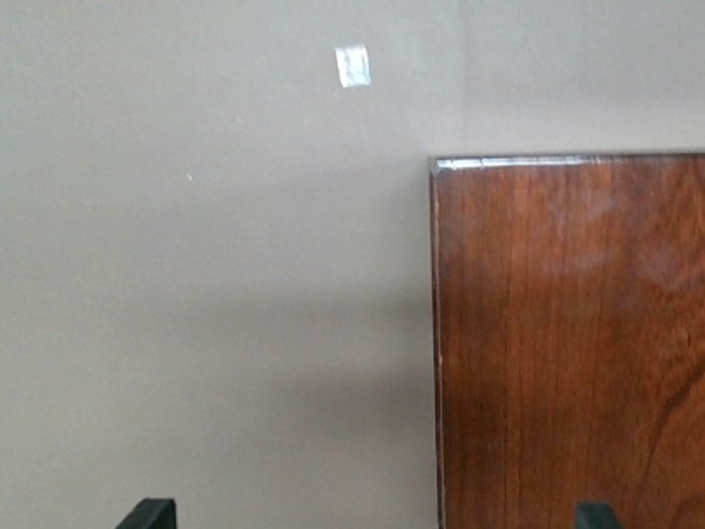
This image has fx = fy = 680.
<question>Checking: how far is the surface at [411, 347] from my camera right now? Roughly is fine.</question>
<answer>Roughly 59 cm from the viewpoint.</answer>
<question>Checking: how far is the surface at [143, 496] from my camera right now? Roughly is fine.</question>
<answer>Roughly 64 cm from the viewpoint.</answer>
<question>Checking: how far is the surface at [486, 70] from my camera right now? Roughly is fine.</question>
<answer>Roughly 55 cm from the viewpoint.</answer>
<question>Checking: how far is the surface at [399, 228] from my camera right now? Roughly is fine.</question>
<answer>Roughly 58 cm from the viewpoint.</answer>
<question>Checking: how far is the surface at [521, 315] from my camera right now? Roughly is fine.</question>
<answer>Roughly 37 cm from the viewpoint.</answer>
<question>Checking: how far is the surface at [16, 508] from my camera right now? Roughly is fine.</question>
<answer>Roughly 65 cm from the viewpoint.</answer>
